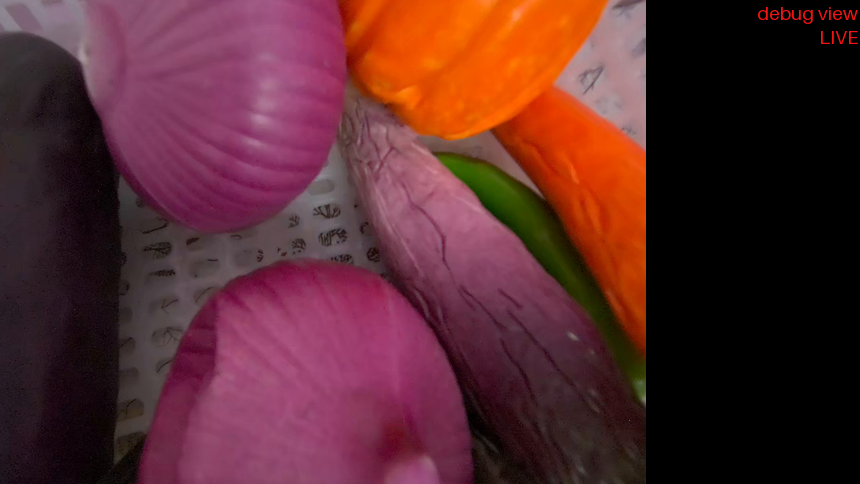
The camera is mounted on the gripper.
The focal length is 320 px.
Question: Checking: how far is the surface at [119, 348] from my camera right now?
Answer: approximately 10.1 centimetres

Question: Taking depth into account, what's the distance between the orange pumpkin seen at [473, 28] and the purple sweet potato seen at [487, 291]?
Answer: approximately 5.3 centimetres

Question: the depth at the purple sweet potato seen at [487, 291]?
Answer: approximately 7.6 centimetres

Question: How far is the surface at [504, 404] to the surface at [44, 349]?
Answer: approximately 10.5 centimetres

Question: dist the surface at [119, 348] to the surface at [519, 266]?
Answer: approximately 11.8 centimetres

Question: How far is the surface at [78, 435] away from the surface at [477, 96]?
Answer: approximately 12.2 centimetres

